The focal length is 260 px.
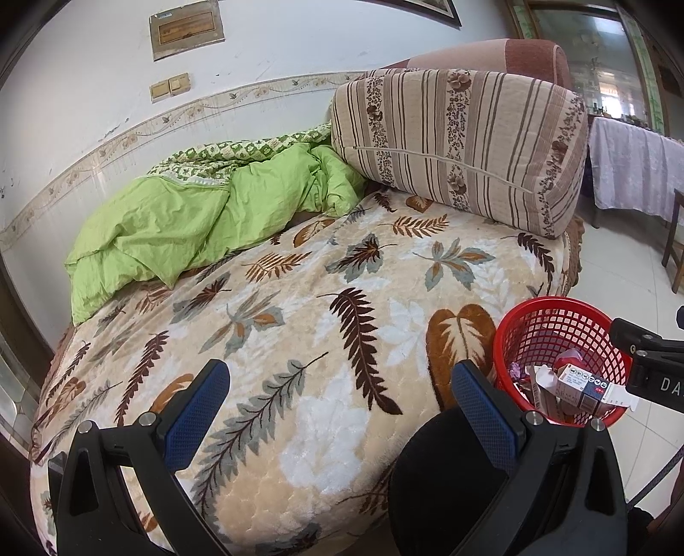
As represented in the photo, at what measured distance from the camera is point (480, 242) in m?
0.460

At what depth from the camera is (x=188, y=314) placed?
47.3cm

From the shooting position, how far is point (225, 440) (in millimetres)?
226

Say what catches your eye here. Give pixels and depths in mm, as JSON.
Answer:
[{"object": "bolster cushion", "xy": [462, 146], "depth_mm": 482}, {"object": "bed blanket", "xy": [299, 325], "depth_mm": 380}, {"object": "basket", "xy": [552, 325], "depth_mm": 289}, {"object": "rumpled quilt", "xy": [205, 218], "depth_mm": 665}]

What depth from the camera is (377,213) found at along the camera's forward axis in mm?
693

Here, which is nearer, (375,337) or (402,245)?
(375,337)

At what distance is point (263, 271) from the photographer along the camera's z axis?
1.874 ft

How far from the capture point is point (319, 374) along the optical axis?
29.1cm

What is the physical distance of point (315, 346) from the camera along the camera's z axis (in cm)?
33.3

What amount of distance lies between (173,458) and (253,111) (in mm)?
1192

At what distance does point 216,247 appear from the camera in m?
0.700

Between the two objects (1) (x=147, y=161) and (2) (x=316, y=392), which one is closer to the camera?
(2) (x=316, y=392)

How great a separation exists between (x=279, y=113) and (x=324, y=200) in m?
0.526

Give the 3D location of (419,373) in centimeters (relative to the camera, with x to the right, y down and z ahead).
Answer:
(8.6, 9.7, 26.8)

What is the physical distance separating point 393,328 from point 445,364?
3.21 inches

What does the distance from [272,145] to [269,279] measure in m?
0.593

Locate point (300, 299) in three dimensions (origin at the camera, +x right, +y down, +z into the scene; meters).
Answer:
(-0.068, 0.024, 0.441)

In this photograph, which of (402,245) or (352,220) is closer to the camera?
(402,245)
